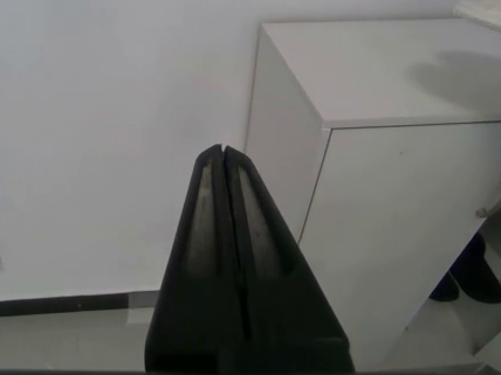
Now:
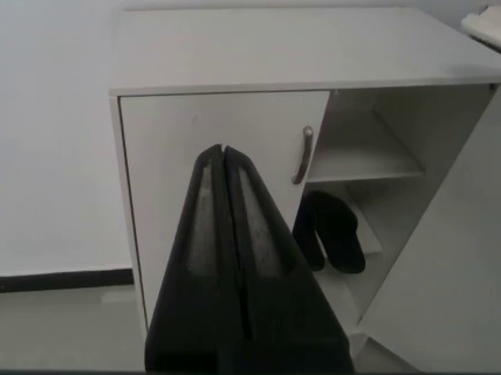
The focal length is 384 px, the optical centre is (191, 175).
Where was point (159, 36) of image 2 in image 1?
[330, 54]
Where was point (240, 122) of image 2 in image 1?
[454, 155]
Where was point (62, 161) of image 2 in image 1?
[166, 180]
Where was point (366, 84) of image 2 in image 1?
out of view
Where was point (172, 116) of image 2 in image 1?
[386, 150]
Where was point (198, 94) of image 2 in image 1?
[421, 126]
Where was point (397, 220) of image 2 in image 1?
out of view
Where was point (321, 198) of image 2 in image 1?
hidden
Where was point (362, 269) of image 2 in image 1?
out of view
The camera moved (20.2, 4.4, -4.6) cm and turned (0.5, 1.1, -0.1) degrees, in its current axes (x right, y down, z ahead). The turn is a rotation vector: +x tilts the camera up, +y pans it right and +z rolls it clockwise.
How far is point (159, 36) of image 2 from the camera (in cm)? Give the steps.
In image 1: (330, 54)
Lens distortion: small
With the camera's turn undone = (330, 54) rotated by (-0.5, -1.1, 0.1) degrees = (322, 59)
Parallax in x = 322 - 159 = 163 px
Pixels from centre = 322 - 191 = 131 px
Depth = (focal length * move right - pixels from centre * move ahead) / parallax = (384 * 20.2 - 131 * (-4.6)) / 163 = (7756.8 - (-602.6)) / 163 = 8359.4 / 163 = 51.3 cm
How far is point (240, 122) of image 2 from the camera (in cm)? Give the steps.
In image 1: (454, 155)
Lens distortion: small
With the camera's turn undone = (454, 155) rotated by (-0.5, -1.1, 0.1) degrees = (443, 159)
Parallax in x = 443 - 240 = 203 px
Pixels from centre = 443 - 191 = 252 px
Depth = (focal length * move right - pixels from centre * move ahead) / parallax = (384 * 20.2 - 252 * (-4.6)) / 203 = (7756.8 - (-1159.2)) / 203 = 8916 / 203 = 43.9 cm
